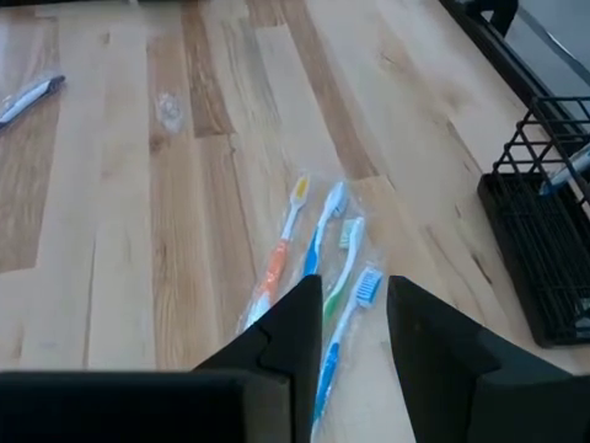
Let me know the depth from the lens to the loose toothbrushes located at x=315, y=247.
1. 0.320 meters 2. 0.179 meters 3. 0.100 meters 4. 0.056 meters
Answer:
1
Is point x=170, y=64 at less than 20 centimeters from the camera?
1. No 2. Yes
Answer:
1
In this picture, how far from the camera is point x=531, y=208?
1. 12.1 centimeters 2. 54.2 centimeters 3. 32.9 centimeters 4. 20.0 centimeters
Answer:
3
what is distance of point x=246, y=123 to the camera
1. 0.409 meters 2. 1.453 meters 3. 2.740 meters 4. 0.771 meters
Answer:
1
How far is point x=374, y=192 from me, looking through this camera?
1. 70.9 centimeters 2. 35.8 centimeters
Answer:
2
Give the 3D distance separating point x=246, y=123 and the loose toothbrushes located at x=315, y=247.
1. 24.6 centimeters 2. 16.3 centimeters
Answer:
2
